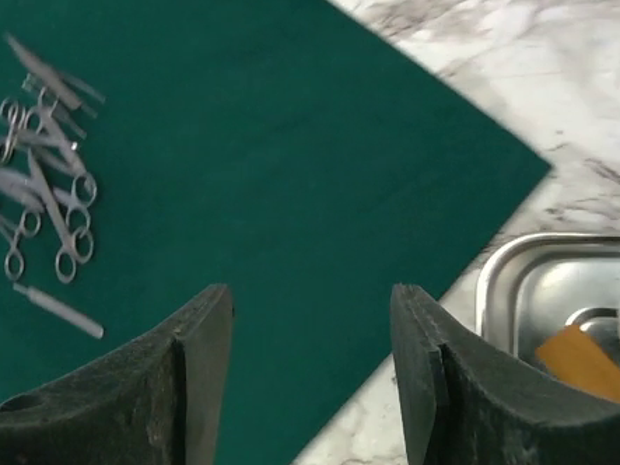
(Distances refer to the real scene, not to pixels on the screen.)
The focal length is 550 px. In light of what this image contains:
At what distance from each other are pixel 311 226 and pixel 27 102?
338 mm

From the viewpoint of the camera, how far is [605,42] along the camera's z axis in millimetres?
266

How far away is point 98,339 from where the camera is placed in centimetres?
43.3

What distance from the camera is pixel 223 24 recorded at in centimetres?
39.9

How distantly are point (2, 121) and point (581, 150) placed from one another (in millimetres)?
514

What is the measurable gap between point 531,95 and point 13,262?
1.485ft

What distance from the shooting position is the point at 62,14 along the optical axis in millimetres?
504

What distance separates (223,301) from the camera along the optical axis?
0.135 meters

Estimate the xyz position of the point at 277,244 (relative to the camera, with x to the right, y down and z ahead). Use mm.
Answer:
(-20, 8, 355)

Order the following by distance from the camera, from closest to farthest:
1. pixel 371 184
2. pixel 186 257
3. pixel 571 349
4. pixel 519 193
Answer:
pixel 571 349 < pixel 519 193 < pixel 371 184 < pixel 186 257

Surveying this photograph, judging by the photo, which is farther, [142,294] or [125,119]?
[125,119]

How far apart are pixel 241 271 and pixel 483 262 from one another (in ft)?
0.523

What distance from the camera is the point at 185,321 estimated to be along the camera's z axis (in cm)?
11.4

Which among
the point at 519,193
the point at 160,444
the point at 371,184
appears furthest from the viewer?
the point at 371,184

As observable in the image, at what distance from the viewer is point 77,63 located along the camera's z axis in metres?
0.485

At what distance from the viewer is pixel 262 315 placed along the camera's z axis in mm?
355

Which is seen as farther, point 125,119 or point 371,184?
point 125,119

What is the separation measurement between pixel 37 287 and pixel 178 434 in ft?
1.446

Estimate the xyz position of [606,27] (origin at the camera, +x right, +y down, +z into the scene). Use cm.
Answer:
(14.9, -10.3, 26.7)

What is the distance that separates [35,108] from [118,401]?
1.669 ft

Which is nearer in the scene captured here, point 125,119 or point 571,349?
point 571,349

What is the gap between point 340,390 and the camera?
319mm

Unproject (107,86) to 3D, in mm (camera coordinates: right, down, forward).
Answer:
(-168, -121, 461)
